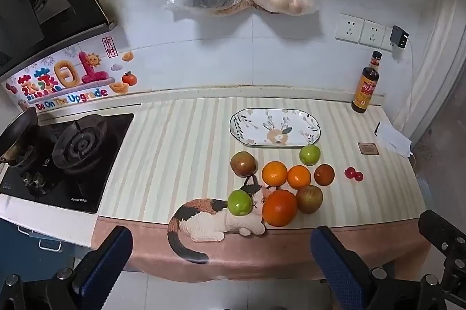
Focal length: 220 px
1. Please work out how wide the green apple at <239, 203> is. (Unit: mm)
56 millimetres
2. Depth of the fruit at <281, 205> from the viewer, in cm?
45.0 centimetres
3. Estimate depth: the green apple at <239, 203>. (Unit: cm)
48.0 centimetres
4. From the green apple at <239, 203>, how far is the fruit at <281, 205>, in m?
0.093 metres
